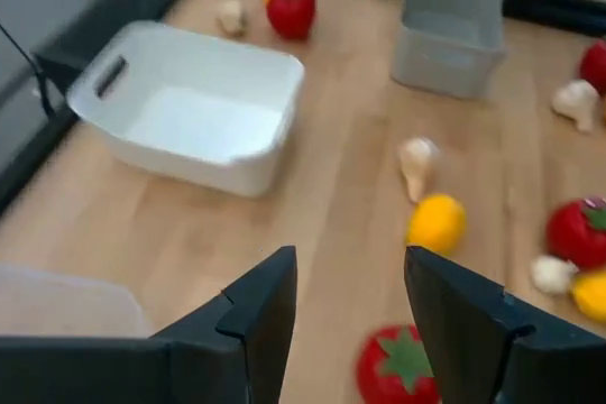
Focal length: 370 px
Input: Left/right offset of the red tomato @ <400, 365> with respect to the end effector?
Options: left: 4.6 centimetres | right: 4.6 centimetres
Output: right: 4.6 centimetres
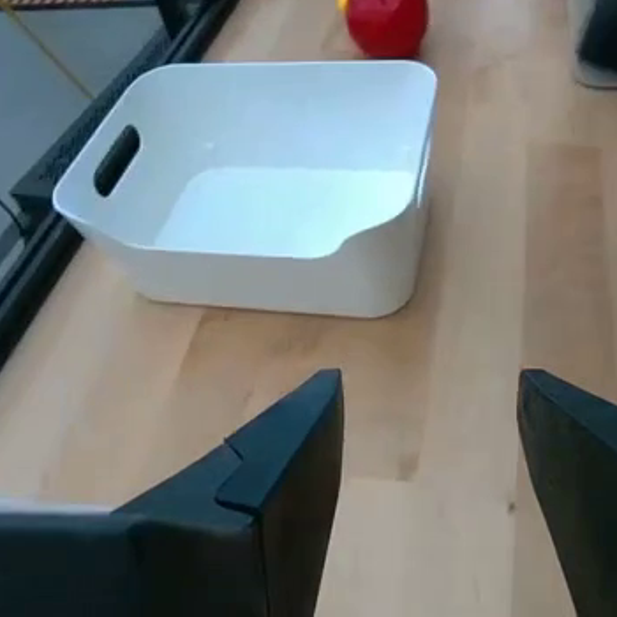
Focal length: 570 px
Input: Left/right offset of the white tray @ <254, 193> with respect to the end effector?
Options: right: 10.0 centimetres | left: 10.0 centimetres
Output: left: 10.0 centimetres
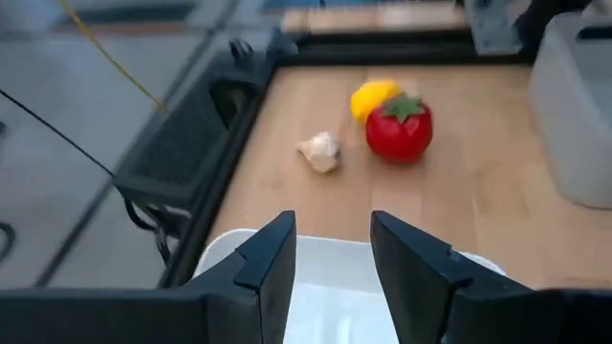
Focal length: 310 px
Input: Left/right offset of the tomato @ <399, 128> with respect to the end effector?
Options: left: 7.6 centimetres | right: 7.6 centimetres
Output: right: 7.6 centimetres
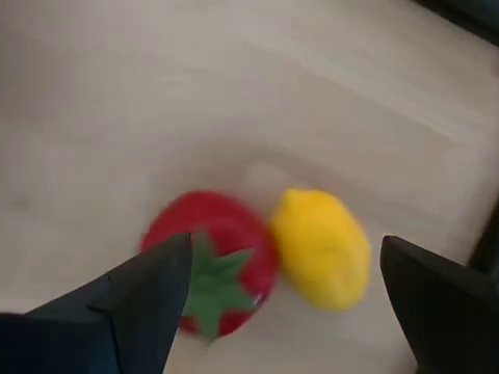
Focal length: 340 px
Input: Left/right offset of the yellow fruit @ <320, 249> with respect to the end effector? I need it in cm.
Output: Right: 1.8 centimetres
